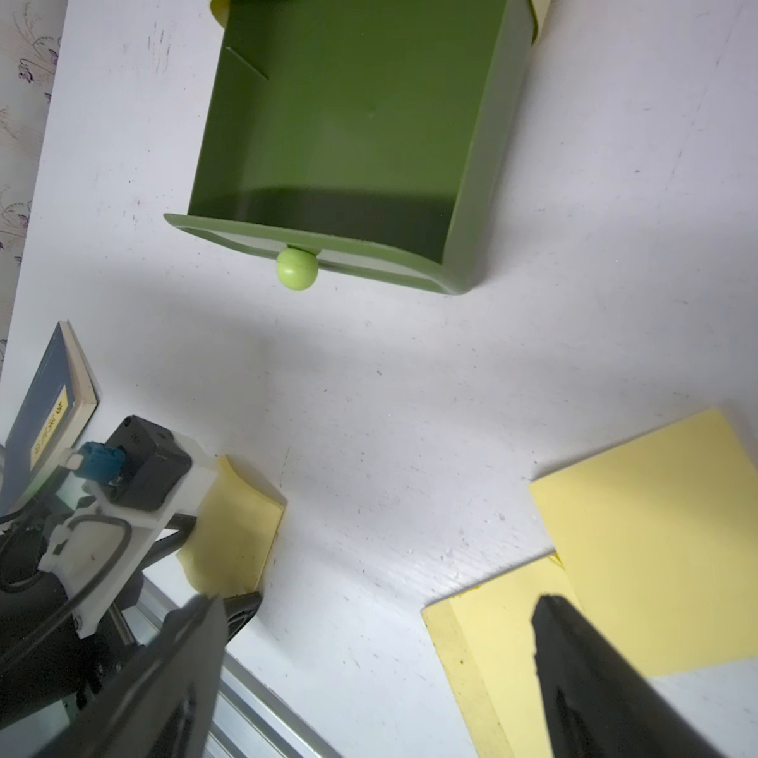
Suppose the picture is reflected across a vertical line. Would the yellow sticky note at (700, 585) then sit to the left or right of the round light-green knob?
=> left
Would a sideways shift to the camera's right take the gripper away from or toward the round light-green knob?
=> away from
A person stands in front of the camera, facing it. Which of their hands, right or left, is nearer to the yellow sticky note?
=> left
